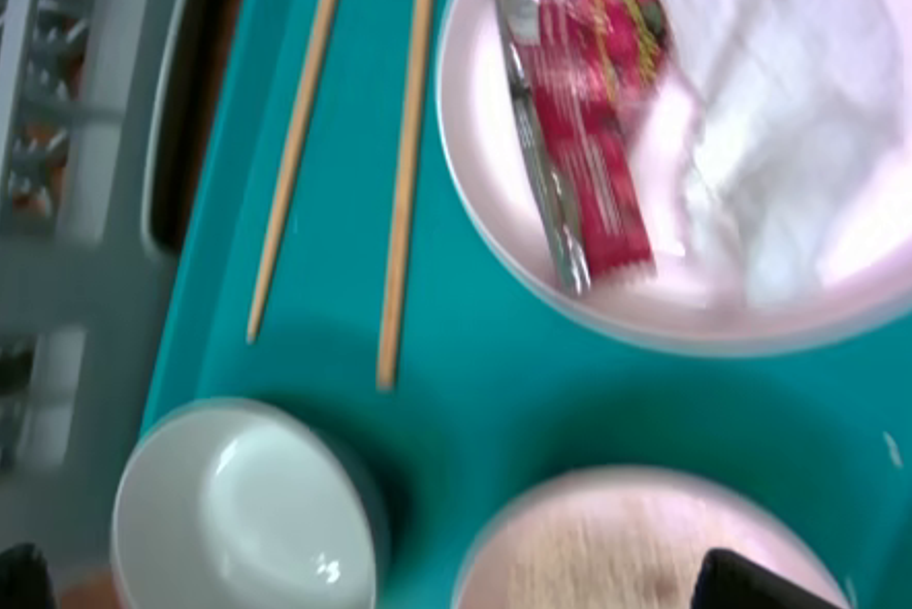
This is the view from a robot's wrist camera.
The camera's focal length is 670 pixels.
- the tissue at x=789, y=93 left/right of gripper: right
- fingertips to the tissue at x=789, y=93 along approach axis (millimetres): 155
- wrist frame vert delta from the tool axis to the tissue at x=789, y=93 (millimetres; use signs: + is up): +54
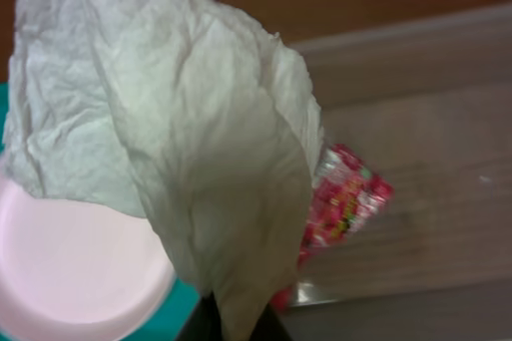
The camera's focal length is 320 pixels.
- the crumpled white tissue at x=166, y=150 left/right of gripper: left
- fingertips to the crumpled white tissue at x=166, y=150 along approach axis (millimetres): 18
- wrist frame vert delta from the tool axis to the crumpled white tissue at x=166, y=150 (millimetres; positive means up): +39
